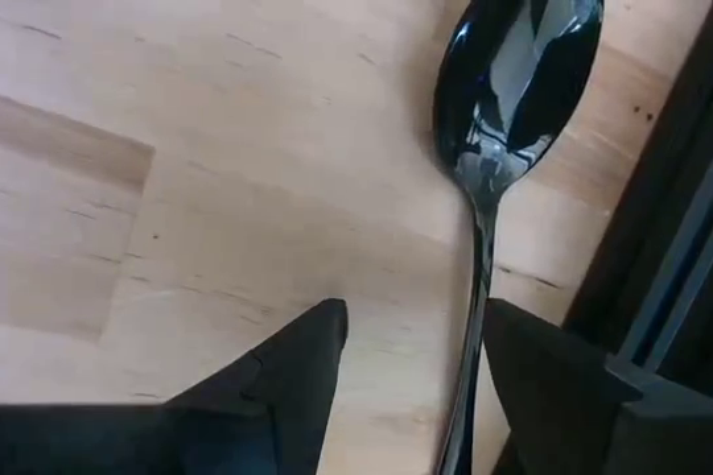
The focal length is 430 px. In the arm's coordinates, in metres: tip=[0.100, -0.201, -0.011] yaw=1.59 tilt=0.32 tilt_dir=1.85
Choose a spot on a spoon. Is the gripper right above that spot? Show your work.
Spoon: at (520, 52)
Going straight down, the gripper lands at: (407, 308)
Gap right in the image ≈ 0.019 m
Gap up in the image ≈ 0.062 m
Image right, in the arm's axes = (cos(yaw), sin(yaw)) = (cos(1.59), sin(1.59)) = (-0.019, 1.000)
Image up, in the arm's axes = (-sin(yaw), cos(yaw)) = (-1.000, -0.019)
Move = gap right · image right + gap up · image up = 0.019 · (-0.019, 1.000) + 0.062 · (-1.000, -0.019) = (-0.062, 0.018) m
Target = tip + move = (0.100, -0.201) + (-0.062, 0.018) = (0.038, -0.183) m
Length of the move = √((-0.062)² + 0.018²) = 0.065 m
Lined up (within 0.02 m)? 0.065 ≥ 0.02, so no
